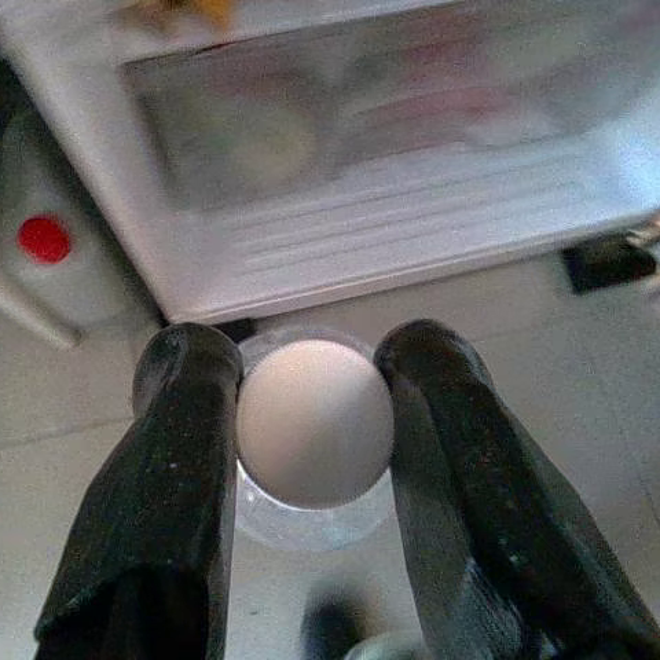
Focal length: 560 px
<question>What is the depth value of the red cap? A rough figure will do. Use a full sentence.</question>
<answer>The red cap lies at roughly 19 in from the camera.</answer>
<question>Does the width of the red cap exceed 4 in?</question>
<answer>No.</answer>
